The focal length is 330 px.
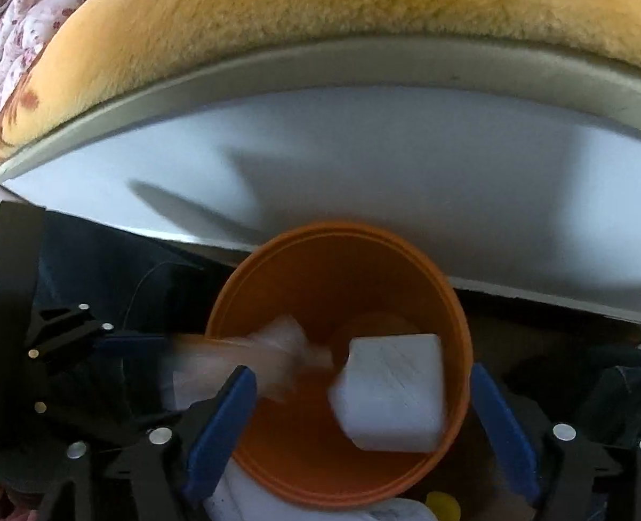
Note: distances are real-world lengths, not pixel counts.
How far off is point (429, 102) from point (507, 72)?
1.94 inches

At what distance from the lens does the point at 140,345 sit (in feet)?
0.639

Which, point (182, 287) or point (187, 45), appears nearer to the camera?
point (187, 45)

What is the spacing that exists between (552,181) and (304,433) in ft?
1.163

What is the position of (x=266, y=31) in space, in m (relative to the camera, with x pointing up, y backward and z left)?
(0.078, -0.091, 0.021)

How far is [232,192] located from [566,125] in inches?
11.48

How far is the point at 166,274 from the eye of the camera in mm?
292

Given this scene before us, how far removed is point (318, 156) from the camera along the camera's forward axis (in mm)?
215

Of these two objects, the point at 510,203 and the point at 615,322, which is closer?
the point at 510,203

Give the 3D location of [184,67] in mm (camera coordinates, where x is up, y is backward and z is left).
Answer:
(83, -115, 61)

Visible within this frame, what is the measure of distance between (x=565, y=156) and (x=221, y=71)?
0.544 ft

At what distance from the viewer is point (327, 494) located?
22.1 centimetres

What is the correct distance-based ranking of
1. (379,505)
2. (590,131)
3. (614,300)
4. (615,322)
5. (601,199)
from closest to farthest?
(590,131), (601,199), (379,505), (614,300), (615,322)

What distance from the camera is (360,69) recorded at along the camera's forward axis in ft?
0.350

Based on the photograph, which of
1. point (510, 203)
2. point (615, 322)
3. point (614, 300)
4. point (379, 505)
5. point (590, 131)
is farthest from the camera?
point (615, 322)

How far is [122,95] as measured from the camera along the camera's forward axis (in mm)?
138

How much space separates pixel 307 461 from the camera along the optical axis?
291mm

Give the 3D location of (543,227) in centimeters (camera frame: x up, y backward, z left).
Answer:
(2.8, -20.3, -16.4)

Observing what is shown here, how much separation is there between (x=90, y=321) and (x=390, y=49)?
0.737 feet

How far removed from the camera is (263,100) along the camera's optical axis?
6.44 inches

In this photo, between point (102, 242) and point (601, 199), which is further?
point (102, 242)

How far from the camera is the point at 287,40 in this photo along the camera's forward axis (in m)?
0.094

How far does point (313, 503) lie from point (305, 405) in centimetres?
19.1
